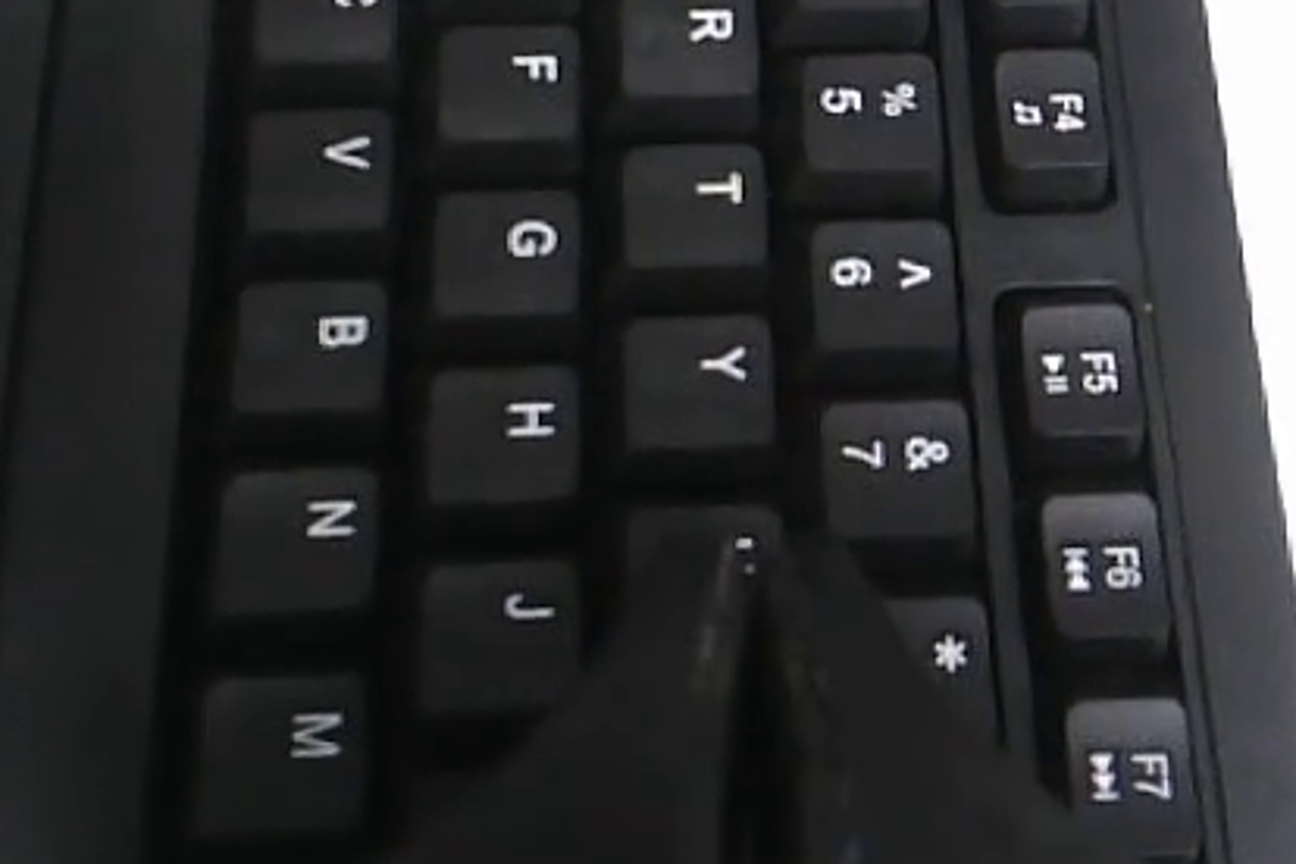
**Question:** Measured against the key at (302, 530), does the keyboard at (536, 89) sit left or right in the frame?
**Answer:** Right

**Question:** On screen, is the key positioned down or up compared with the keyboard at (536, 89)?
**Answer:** Down

